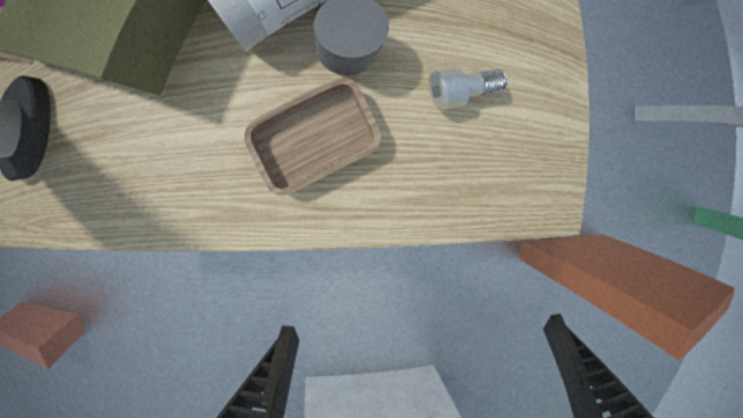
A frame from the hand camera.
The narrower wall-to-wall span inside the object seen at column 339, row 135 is 3.9 cm.
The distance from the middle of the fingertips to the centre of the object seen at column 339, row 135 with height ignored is 8.8 cm.
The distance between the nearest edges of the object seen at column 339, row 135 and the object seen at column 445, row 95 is 4.0 cm.
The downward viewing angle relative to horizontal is 77 deg.
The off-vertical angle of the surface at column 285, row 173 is 90 deg.
